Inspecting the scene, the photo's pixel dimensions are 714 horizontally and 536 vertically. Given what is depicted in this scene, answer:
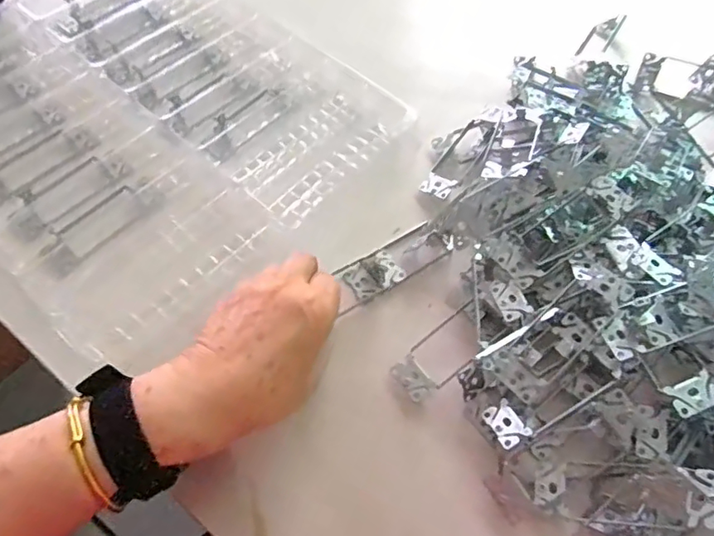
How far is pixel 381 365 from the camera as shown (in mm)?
392

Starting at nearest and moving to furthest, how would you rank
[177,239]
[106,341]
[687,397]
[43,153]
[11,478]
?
1. [11,478]
2. [687,397]
3. [106,341]
4. [177,239]
5. [43,153]

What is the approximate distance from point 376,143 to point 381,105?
1.75 inches

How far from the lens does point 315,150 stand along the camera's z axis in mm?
498

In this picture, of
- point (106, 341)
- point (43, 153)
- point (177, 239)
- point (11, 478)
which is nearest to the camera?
point (11, 478)

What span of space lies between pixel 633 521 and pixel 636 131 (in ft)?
1.105

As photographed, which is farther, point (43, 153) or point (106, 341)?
point (43, 153)

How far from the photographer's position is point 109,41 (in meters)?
0.570

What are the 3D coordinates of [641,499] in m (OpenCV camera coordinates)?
(0.174, 0.141, 0.314)

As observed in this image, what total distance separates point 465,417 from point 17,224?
1.320ft

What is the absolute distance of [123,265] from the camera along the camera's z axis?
17.70 inches

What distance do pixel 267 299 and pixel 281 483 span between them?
0.129m

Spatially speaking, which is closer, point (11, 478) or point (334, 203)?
point (11, 478)

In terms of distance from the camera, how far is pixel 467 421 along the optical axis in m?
0.372

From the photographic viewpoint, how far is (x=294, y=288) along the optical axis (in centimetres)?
33.2

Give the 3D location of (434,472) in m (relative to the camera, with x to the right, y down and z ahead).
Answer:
(0.053, 0.140, 0.360)

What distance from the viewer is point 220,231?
1.500 feet

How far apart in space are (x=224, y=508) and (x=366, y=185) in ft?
0.927

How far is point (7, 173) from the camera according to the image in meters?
0.490

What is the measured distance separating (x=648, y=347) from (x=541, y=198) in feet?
0.444

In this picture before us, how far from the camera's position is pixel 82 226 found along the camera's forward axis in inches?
18.38

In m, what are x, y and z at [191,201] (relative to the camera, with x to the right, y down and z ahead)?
(-0.144, -0.058, 0.472)

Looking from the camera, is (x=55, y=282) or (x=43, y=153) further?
(x=43, y=153)
